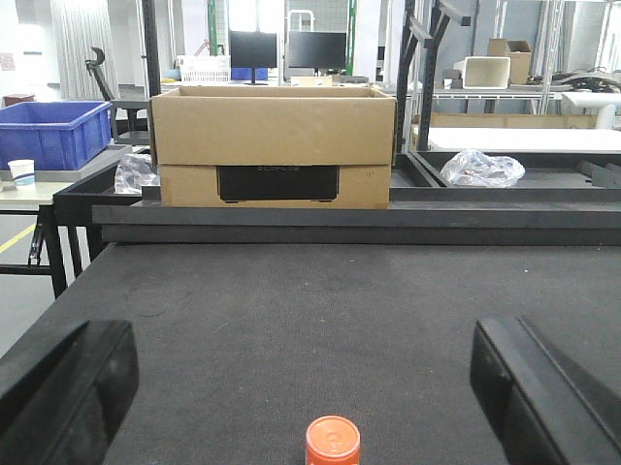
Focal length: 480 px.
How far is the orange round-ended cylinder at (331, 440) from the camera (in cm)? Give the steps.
Physical size ~ 4.3 cm
Edge pixels: (307, 440), (359, 440)
Size in the image = 359 - 307 = 52 px
Depth = focal length * physical size / size in the image = 480 * 4.3 / 52 = 39.7 cm
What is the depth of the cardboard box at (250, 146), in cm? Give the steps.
Physical size ~ 45.0 cm
Edge pixels: (157, 145), (391, 148)
Size in the image = sqrt((391 - 157)**2 + (148 - 145)**2) = 234 px
Depth = focal length * physical size / size in the image = 480 * 45.0 / 234 = 92.3 cm
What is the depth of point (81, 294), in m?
0.781
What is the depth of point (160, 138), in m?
0.900
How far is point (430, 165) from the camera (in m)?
1.736
